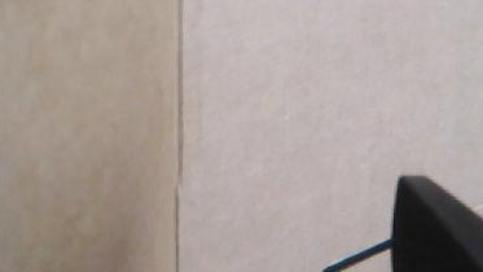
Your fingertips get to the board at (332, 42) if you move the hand 35 millimetres right, 3 millimetres up and 99 millimetres forward.
